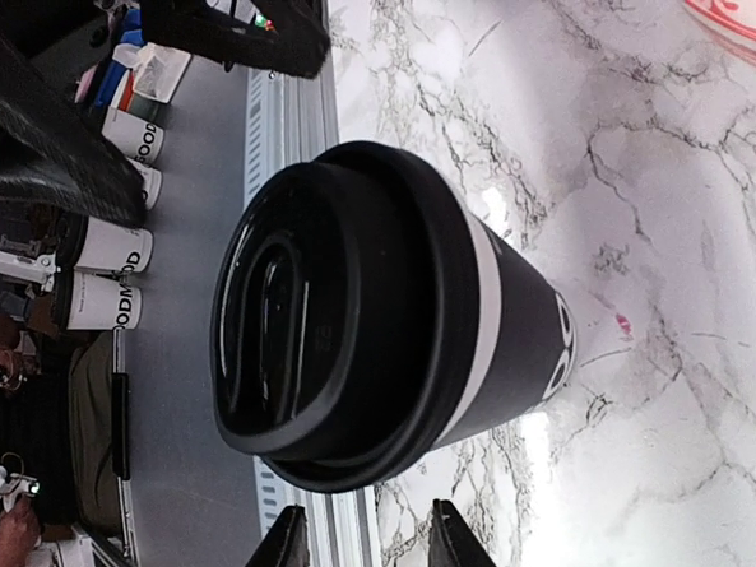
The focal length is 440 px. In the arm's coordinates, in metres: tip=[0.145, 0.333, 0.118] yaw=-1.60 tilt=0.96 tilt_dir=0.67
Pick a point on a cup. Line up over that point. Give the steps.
Cup: pixel (386, 319)
Going straight down, the gripper lands at: (537, 462)
Gap right in the picture: about 0.022 m, ignoring height (the point only appears left of the landing spot because of the viewpoint)
Gap up in the picture: about 0.044 m
Picture right, in the arm's axes = (cos(yaw), sin(yaw)) = (cos(-1.60), sin(-1.60)) = (-0.029, -1.000)
Picture up, in the arm's axes = (-sin(yaw), cos(yaw)) = (1.000, -0.029)
Move = gap right * picture right + gap up * picture up = 0.022 * (-0.029, -1.000) + 0.044 * (1.000, -0.029) = (0.043, -0.023) m
Goal = tip + move = (0.145, 0.333) + (0.043, -0.023) = (0.188, 0.310) m
Distance to move = sqrt(0.043^2 + (-0.023)^2) = 0.049 m
Already lined up (within 0.02 m)? 0.049 >= 0.02, so no
